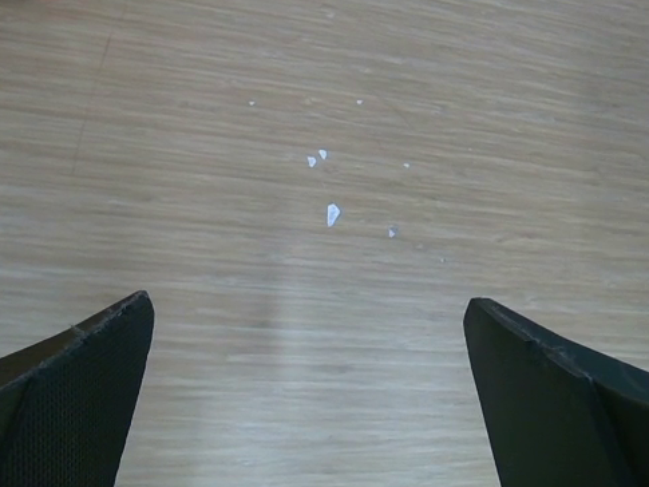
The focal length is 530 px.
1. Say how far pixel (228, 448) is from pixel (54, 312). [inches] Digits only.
5.5
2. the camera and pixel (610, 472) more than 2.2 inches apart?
yes
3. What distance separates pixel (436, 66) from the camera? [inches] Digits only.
16.4
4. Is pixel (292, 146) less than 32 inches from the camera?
yes
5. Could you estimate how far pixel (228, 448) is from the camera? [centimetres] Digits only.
34.2
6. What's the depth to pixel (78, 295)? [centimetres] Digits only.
33.2
